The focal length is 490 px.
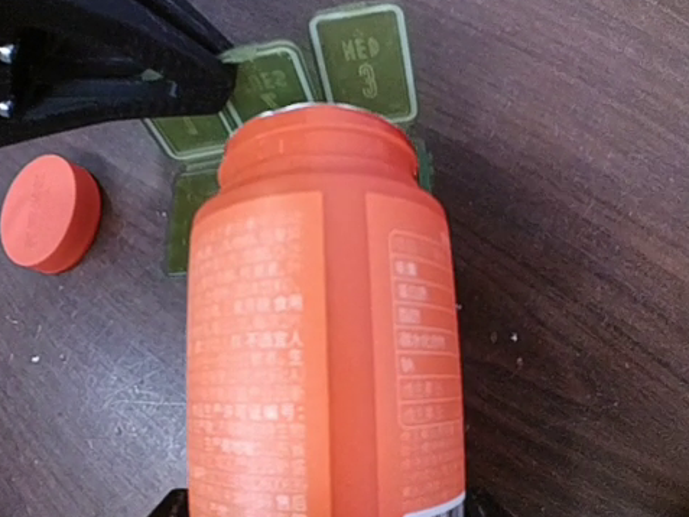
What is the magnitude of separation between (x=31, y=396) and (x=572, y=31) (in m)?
0.280

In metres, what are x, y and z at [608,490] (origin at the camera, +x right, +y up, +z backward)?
(0.086, -0.075, -0.131)

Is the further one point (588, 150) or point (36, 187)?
point (36, 187)

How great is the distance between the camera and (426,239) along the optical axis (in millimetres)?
82

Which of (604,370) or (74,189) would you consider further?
(74,189)

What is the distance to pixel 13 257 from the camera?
0.182 meters

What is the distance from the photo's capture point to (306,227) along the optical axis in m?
0.074

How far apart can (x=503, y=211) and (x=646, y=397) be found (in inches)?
3.11

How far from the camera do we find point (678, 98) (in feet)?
0.490

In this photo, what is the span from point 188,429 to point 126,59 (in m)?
0.110

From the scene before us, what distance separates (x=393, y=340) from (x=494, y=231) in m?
0.097

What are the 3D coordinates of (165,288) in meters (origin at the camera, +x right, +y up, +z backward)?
(-0.069, -0.012, -0.181)

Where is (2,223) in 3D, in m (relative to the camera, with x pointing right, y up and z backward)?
(-0.158, 0.016, -0.188)

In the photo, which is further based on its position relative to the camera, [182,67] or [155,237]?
[155,237]

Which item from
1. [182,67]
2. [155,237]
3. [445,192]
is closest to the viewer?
[182,67]

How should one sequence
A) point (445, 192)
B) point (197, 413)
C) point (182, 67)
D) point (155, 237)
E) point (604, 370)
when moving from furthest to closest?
point (155, 237) → point (445, 192) → point (604, 370) → point (182, 67) → point (197, 413)

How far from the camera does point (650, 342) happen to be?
0.137m

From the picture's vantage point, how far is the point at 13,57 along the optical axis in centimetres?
9.0

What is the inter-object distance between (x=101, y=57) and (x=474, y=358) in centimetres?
15.0

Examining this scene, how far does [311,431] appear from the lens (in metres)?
0.066

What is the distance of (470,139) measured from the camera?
0.165 metres

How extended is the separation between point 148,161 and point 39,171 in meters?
0.053

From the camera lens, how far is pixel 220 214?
0.080 metres
